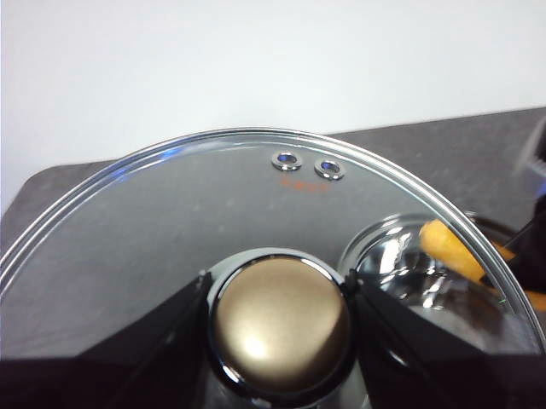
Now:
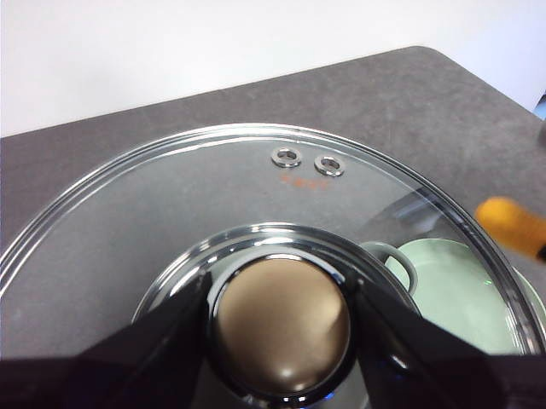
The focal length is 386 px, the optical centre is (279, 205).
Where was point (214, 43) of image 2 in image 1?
[407, 79]
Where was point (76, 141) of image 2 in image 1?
hidden
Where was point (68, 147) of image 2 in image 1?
hidden
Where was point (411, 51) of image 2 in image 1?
out of view
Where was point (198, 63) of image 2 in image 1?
[390, 95]
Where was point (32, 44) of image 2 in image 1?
[277, 76]
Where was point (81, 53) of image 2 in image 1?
[306, 84]
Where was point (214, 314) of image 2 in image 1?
moved
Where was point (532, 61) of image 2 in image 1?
out of view
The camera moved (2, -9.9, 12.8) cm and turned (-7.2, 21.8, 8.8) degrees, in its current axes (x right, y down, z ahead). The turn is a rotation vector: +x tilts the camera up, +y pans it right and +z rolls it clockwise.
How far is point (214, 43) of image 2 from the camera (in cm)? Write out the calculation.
In image 1: (407, 79)
Lens distortion: small
With the camera's turn undone = (407, 79) rotated by (7.2, -21.8, -8.8) degrees = (234, 22)
Disparity in y = 22 - 43 = -21 px
Pixels from centre = 22 - 205 = -183 px
Depth = (focal length * move down - pixels from centre * move ahead) / disparity = (386 * (-9.9) - (-183) * 12.8) / (-21) = (-3821.4 - (-2342.4)) / (-21) = -1479 / (-21) = 70.4 cm
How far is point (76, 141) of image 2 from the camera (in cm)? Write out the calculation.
In image 1: hidden, so can't triangulate
Depth ~ 65.4 cm
